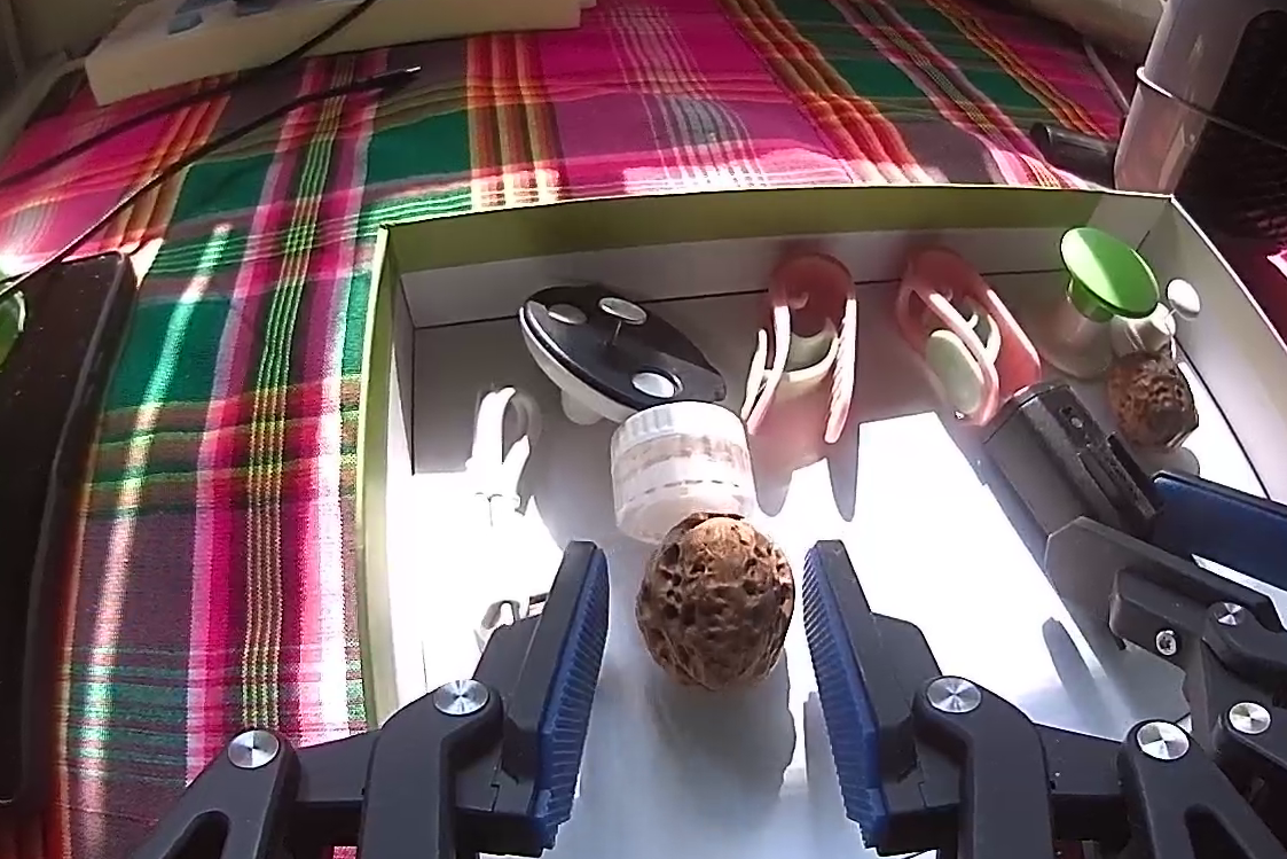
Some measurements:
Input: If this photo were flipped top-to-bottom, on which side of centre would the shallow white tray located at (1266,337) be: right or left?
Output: right
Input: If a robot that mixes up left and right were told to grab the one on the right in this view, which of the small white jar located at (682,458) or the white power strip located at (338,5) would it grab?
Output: the white power strip
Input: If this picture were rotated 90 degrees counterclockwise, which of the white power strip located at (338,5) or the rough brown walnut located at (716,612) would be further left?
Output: the white power strip
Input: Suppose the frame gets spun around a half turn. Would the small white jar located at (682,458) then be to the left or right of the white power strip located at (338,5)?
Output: left
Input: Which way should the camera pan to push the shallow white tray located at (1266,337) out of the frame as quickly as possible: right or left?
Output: left
